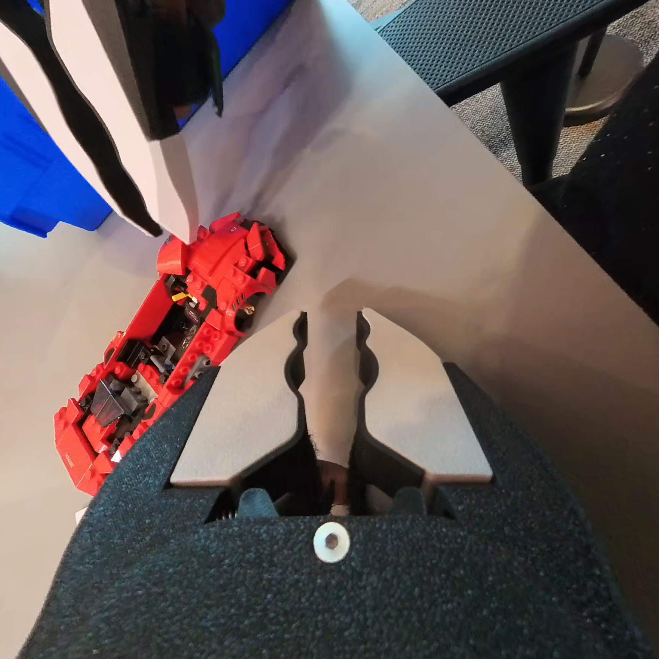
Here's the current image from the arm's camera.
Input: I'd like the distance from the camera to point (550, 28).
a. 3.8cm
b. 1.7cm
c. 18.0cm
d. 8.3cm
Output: c
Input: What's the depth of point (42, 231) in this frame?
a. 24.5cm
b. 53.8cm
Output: a
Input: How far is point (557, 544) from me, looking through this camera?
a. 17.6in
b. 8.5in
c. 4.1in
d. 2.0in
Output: d
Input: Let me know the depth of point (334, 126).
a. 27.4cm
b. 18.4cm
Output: b
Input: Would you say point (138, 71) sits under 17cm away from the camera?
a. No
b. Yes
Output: b
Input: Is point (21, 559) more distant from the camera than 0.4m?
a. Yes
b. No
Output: b
